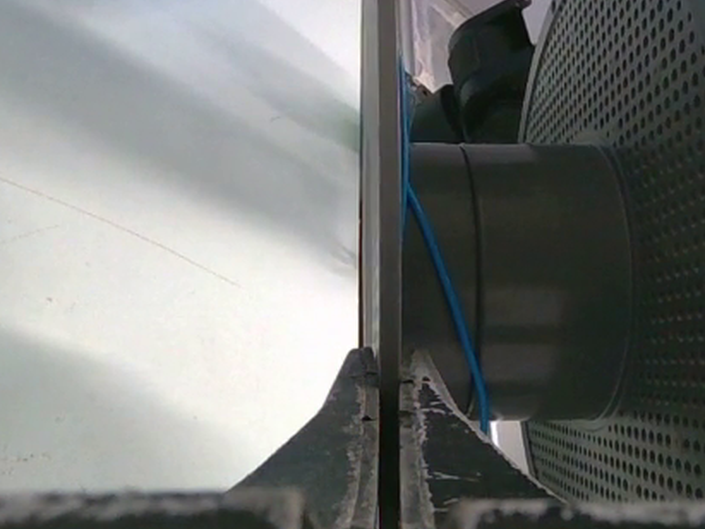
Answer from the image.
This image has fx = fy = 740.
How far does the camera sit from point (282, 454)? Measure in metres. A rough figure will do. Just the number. 0.09
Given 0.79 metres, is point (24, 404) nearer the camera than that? Yes
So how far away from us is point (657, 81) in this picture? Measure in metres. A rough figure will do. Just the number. 0.16
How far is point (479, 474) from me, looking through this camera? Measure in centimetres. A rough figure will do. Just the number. 8
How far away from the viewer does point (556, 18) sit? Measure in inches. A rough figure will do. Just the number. 9
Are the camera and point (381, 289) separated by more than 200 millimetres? No
